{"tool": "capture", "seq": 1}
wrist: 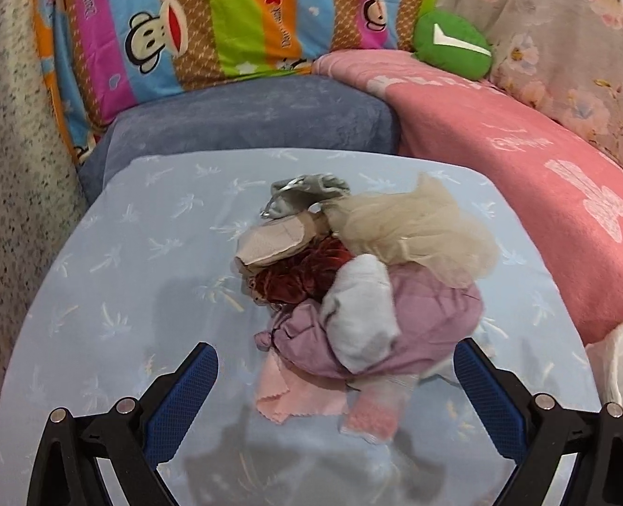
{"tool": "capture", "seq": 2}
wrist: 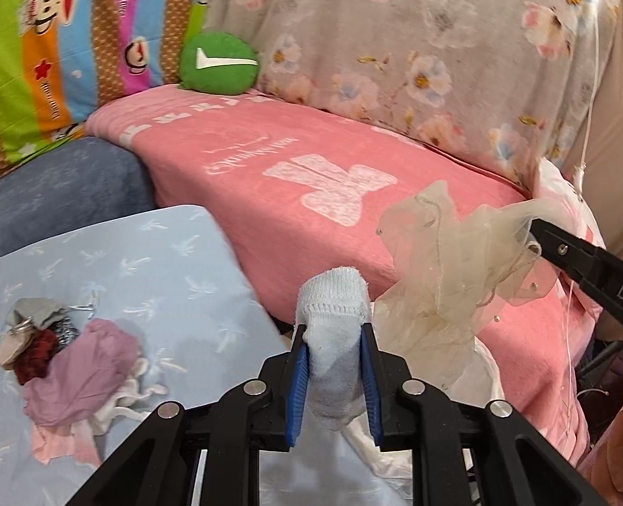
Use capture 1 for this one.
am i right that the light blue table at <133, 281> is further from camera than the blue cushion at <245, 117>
no

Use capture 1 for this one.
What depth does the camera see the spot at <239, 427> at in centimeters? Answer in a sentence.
The spot at <239, 427> sits about 18.0 cm away.

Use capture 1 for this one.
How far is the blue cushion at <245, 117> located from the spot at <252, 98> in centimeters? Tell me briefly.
approx 16.0 cm

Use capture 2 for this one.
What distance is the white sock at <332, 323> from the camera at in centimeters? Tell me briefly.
Roughly 11.1 cm.

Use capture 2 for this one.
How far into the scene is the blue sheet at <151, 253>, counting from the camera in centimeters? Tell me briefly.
About 40.3 cm.

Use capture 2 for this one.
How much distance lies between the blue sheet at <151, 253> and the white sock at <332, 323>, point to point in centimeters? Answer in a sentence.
I'd say 39.1 cm.

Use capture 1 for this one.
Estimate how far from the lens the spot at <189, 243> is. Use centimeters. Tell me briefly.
Estimated at 30.6 cm.

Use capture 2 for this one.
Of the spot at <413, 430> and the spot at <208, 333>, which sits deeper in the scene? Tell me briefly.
Farther: the spot at <208, 333>

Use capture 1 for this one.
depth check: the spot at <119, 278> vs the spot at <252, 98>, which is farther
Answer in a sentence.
The spot at <252, 98> is the more distant one.

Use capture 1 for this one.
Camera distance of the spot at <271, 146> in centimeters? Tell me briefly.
57.8 cm from the camera.

